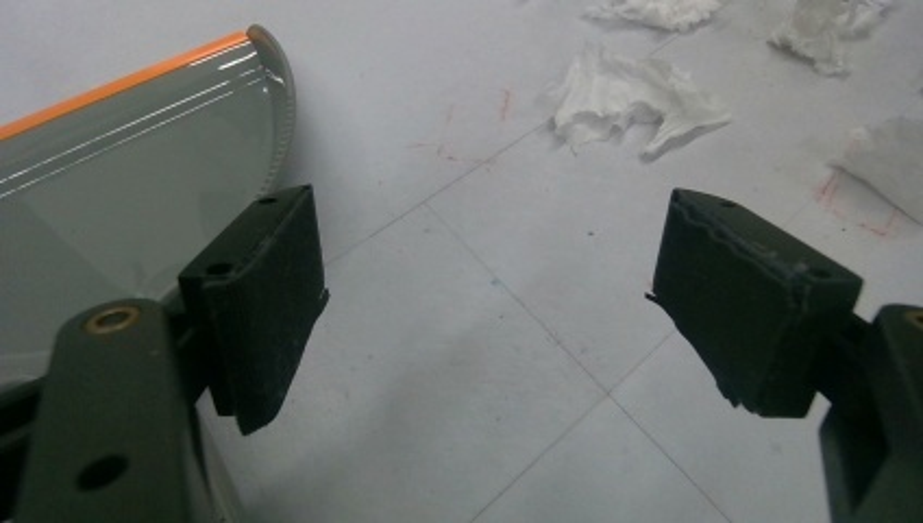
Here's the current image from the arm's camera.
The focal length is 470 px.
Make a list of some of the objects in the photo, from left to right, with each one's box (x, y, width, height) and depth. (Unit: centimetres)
- crumpled white tissue: [553, 46, 178, 111], 19.6 cm
- crumpled white tissue: [834, 118, 89, 106], 15.8 cm

